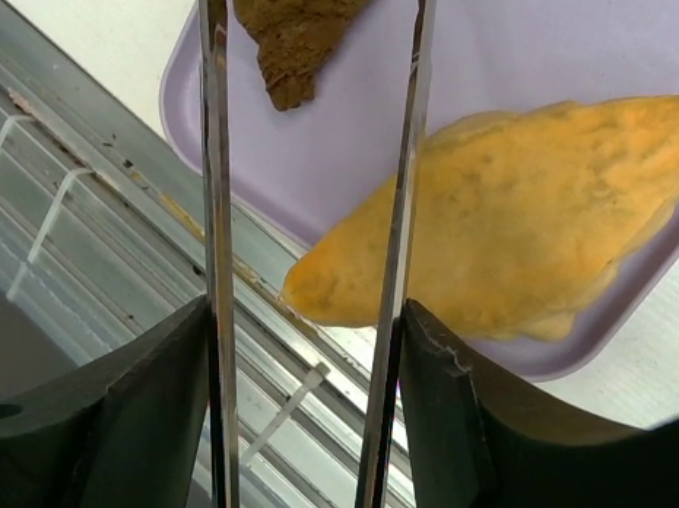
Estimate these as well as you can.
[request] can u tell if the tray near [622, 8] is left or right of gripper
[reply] Right.
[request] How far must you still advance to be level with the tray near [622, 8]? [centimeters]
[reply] 12.0 cm.
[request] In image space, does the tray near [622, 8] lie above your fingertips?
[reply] Yes.
